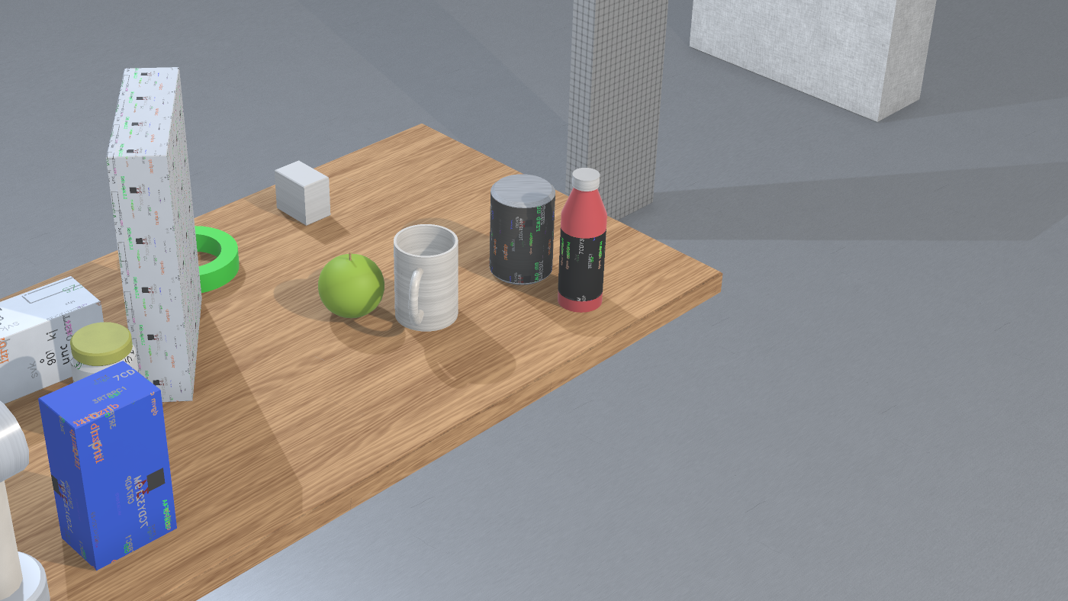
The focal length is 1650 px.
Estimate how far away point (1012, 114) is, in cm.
371.6
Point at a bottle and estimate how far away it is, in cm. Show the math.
Pixel: (582, 244)
Edges: (560, 239), (604, 241)
Size in pixels = sqrt((604 - 560)^2 + (241 - 239)^2) = 44 px
Real size ≈ 5.0 cm
Distance from the camera = focal length * real size / size in pixels = 1650 * 5.0 / 44 = 187.5 cm
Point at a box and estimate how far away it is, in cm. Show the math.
Pixel: (109, 463)
Edges: (95, 373), (126, 554)
Size in pixels = sqrt((126 - 95)^2 + (554 - 373)^2) = 184 px
Real size ≈ 17.3 cm
Distance from the camera = focal length * real size / size in pixels = 1650 * 17.3 / 184 = 155.1 cm
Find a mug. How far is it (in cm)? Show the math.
Pixel: (426, 277)
Edges: (426, 224), (426, 331)
Size in pixels = 331 - 224 = 107 px
Real size ≈ 11.9 cm
Distance from the camera = focal length * real size / size in pixels = 1650 * 11.9 / 107 = 183.5 cm
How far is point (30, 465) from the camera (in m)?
1.61
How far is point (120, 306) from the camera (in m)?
1.85
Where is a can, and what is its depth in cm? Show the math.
Pixel: (522, 229)
Edges: (520, 284), (523, 174)
Size in pixels = sqrt((523 - 520)^2 + (284 - 174)^2) = 110 px
Real size ≈ 12.7 cm
Distance from the camera = focal length * real size / size in pixels = 1650 * 12.7 / 110 = 190.5 cm
